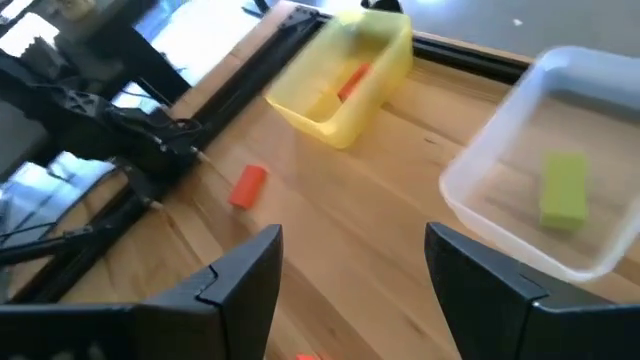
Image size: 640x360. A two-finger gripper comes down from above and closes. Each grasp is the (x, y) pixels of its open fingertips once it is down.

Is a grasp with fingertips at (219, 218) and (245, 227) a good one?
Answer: No

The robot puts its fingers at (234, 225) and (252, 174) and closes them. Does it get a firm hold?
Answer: No

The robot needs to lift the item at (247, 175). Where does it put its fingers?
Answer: [[230, 184], [269, 194]]

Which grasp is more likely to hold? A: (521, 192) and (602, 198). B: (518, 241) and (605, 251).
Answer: A

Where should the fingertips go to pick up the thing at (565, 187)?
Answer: [[527, 193], [594, 197]]

